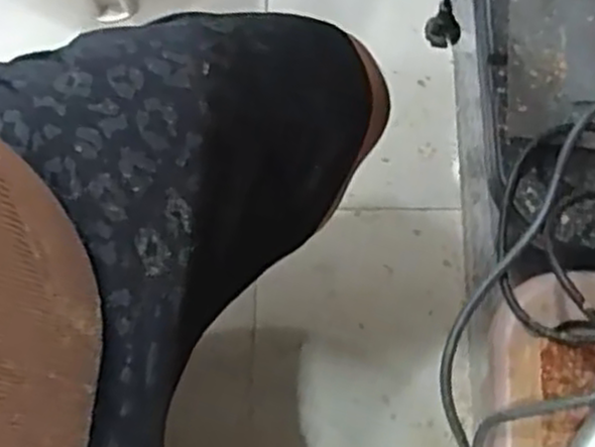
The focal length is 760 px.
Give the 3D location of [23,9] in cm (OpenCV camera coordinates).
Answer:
(-38.6, -30.4, 110.2)

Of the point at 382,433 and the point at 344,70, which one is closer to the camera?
the point at 344,70

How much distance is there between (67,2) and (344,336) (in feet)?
2.134

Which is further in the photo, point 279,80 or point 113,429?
point 279,80

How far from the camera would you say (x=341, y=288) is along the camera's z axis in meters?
0.937

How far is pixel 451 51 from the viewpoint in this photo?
97.2 centimetres

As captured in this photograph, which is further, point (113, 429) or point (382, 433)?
point (382, 433)

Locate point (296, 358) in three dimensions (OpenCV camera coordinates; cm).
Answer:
(0.1, 16.1, 93.3)

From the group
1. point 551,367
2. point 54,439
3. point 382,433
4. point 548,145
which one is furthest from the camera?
point 382,433

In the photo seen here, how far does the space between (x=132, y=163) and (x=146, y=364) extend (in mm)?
135

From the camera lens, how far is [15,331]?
1.264 ft

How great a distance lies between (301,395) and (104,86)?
50.8 cm

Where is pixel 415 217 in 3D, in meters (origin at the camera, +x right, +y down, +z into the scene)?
(0.151, -0.008, 0.960)

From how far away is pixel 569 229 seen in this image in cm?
54.1

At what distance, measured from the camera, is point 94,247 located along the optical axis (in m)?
0.521

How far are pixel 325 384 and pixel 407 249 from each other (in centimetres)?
19.2

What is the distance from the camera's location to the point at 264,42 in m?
0.577

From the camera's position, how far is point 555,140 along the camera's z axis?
0.558 metres

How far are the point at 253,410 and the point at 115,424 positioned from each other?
44.2cm

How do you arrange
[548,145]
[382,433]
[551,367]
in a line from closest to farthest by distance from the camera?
[551,367], [548,145], [382,433]

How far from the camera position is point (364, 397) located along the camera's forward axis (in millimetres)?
919

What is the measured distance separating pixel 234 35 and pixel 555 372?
0.336 meters

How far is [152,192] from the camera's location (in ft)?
1.761
